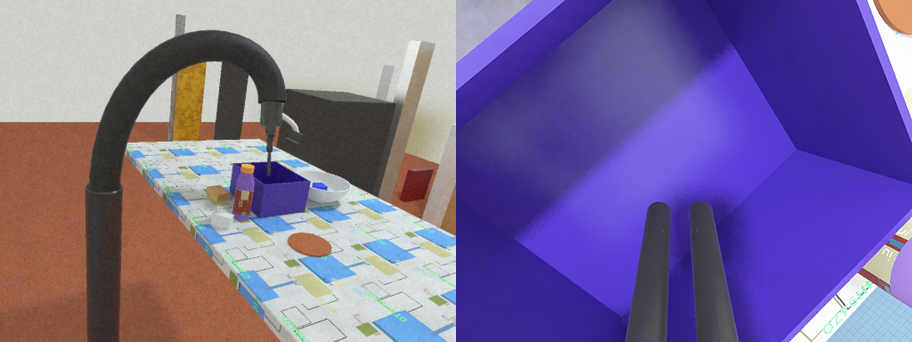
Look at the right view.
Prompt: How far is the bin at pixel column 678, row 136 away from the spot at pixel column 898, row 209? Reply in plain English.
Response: A string stretched from the bin at pixel column 678, row 136 to the spot at pixel column 898, row 209 would measure 10.9 centimetres.

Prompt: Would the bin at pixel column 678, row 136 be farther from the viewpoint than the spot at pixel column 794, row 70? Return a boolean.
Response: True

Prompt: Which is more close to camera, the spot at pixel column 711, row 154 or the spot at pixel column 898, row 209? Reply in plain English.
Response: Out of the spot at pixel column 711, row 154 and the spot at pixel column 898, row 209, closest to the camera is the spot at pixel column 898, row 209.

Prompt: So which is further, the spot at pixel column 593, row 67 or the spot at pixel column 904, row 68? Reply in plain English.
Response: Of the spot at pixel column 593, row 67 and the spot at pixel column 904, row 68, the more remote from the camera is the spot at pixel column 904, row 68.

